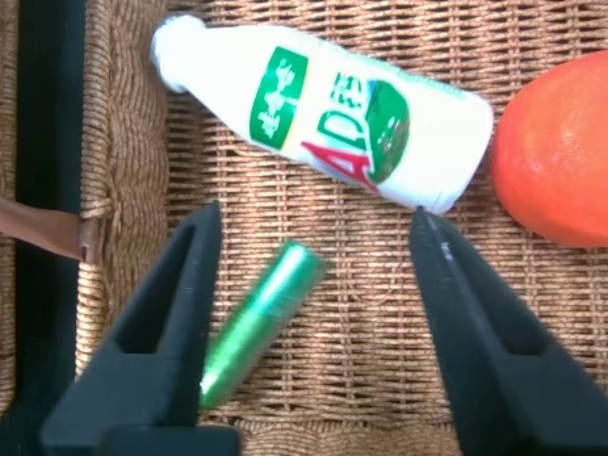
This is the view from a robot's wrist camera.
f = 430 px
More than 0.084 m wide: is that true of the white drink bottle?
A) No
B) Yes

A

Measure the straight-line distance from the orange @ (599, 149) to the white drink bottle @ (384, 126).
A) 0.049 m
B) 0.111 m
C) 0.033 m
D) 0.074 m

D

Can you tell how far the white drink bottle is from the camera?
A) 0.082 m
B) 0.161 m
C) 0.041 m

B

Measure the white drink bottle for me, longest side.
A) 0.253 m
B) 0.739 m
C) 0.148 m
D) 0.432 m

C

